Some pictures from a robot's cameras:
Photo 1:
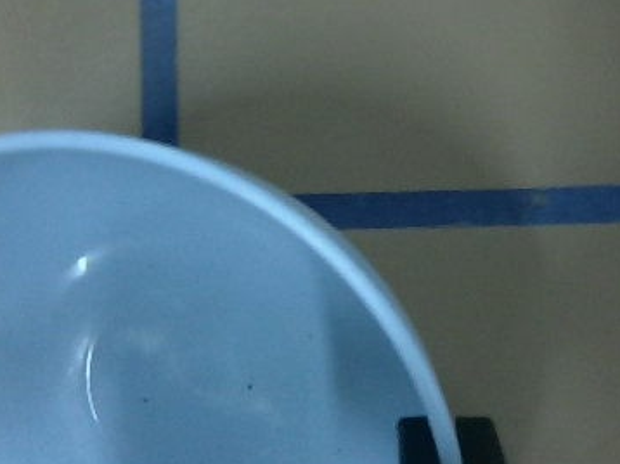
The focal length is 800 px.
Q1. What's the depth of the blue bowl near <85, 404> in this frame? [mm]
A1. Around 199mm.

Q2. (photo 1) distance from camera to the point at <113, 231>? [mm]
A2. Around 186mm.

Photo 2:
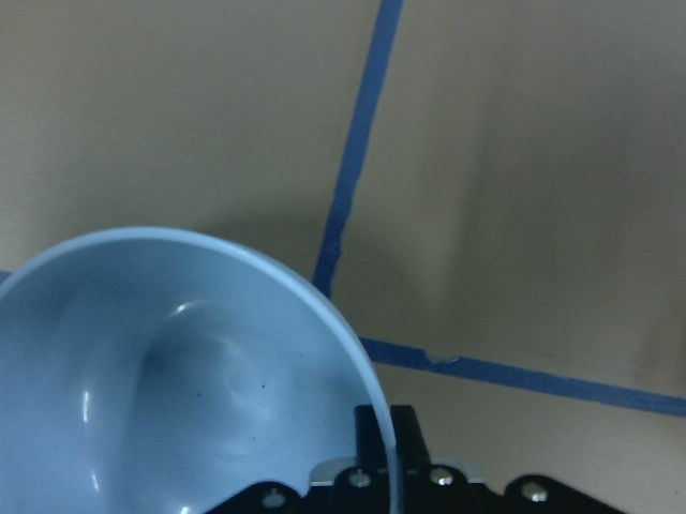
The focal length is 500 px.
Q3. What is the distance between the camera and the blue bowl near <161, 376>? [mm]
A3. Around 190mm.

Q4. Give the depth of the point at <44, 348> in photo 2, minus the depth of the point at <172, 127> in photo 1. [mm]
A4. -57mm.

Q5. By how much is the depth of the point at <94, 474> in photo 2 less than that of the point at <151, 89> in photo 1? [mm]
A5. 44mm.

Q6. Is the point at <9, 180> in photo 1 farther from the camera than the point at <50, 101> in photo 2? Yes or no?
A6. No.

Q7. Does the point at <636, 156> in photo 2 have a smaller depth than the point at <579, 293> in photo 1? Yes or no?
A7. No.

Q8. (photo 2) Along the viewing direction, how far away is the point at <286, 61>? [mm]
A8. Around 217mm.

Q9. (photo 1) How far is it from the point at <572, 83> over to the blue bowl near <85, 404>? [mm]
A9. Around 146mm.

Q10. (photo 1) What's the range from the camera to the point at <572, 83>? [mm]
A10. Around 205mm.

